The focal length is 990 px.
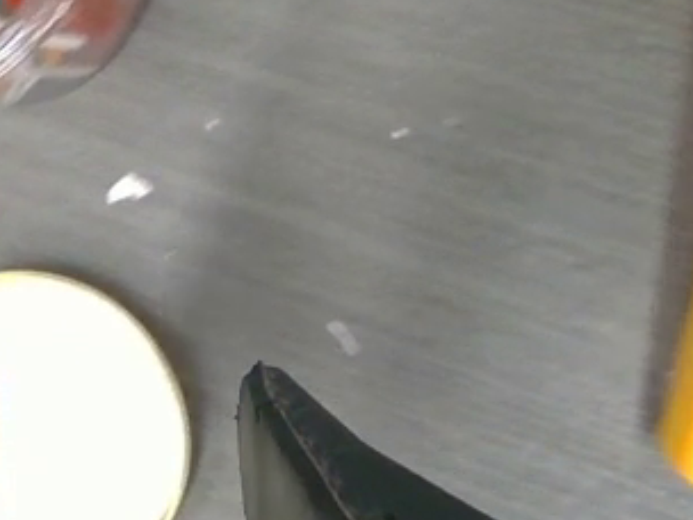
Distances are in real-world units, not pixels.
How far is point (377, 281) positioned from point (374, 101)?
4.3 centimetres

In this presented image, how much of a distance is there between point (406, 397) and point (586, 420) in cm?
4.1

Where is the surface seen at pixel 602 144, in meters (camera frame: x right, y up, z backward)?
(0.056, 0.026, -0.240)

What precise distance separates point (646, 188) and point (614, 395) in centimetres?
4.8

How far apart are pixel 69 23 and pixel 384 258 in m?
0.09

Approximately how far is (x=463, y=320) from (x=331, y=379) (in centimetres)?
3.4

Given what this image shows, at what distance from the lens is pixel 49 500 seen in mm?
250

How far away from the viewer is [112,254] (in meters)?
0.25

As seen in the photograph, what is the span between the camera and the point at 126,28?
0.24m

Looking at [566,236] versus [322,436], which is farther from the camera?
[566,236]

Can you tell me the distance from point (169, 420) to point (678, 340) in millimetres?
120

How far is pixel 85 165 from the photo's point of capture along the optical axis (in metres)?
0.25

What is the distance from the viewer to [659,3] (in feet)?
0.78

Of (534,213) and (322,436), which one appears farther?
(534,213)

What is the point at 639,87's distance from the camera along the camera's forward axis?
0.24 metres

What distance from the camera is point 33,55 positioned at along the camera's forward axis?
206 mm

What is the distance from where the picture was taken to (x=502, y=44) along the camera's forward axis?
9.42 inches

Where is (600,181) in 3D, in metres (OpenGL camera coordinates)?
(0.056, 0.018, -0.241)

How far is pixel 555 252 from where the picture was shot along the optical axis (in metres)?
0.24

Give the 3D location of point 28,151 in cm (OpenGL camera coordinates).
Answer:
(-8.2, 2.8, -24.6)
